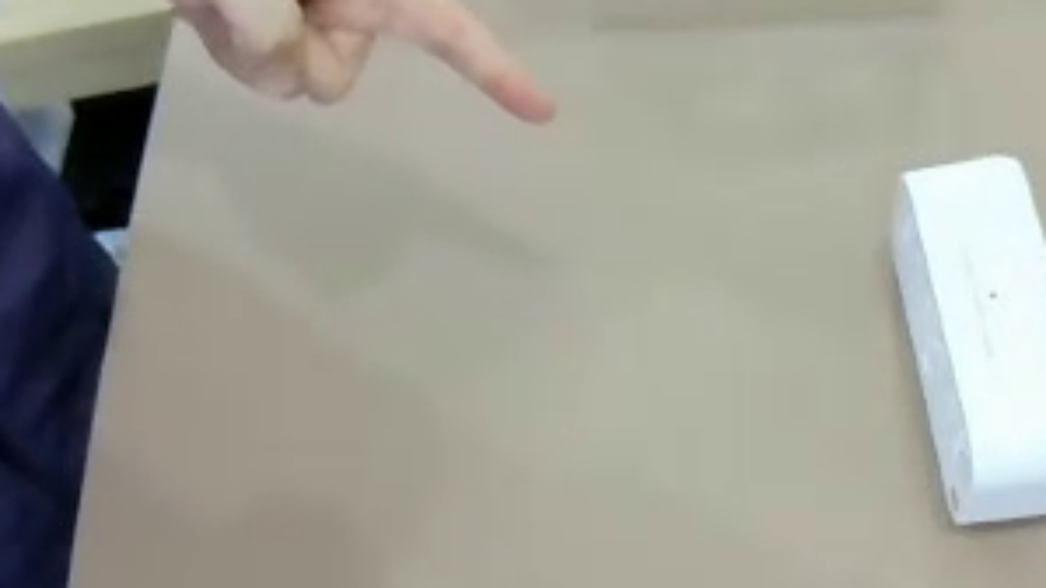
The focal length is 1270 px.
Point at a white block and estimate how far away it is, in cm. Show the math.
Location: (991, 334)
Endpoints: (955, 165), (1033, 517)
Span in pixels = √((1033 − 955)² + (517 − 165)²) = 361 px
Actual span ≈ 13.9 cm
Distance from the camera = focal length × actual span ÷ span in pixels = 1270 × 13.9 ÷ 361 = 48.9 cm
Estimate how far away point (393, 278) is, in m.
0.561
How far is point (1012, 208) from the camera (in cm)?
46.7
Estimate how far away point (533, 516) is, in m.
0.509
